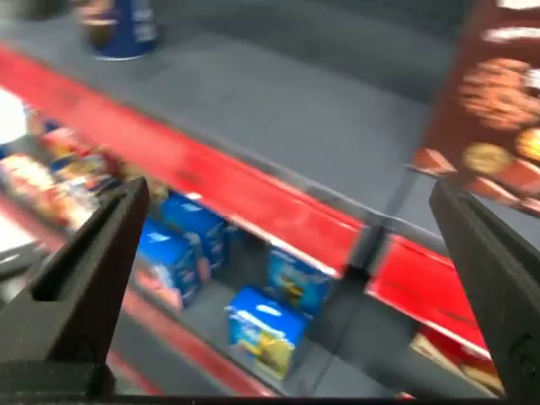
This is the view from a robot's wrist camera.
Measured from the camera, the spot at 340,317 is 598 millimeters away.
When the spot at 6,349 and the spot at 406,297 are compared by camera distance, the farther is the spot at 406,297.
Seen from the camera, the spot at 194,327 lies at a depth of 583 millimeters.
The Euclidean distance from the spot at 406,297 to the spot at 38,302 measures 192 millimeters.
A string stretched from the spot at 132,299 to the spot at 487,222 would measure 625 millimeters.
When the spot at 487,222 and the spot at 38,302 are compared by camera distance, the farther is the spot at 487,222.
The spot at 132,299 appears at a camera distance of 626 millimeters.
